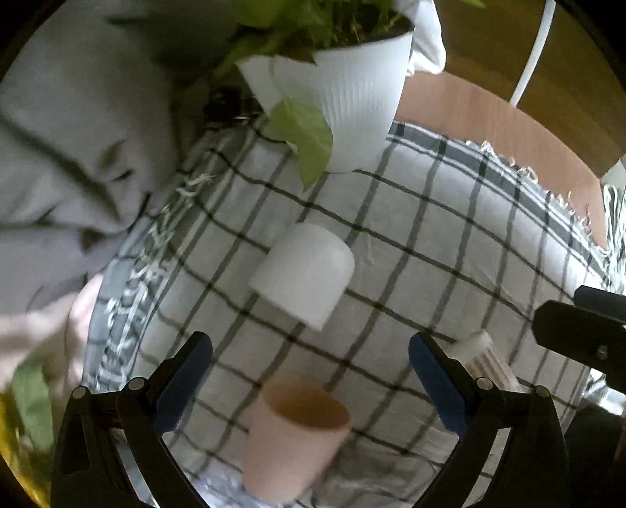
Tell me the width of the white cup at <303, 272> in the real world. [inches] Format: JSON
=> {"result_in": 2.5}
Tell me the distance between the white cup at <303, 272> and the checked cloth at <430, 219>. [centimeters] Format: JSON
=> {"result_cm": 14.6}
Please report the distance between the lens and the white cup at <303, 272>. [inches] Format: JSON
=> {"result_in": 6.5}
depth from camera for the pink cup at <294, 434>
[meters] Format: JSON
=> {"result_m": 0.129}
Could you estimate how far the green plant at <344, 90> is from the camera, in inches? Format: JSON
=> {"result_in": 4.8}
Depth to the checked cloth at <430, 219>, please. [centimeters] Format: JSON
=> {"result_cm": 21.8}
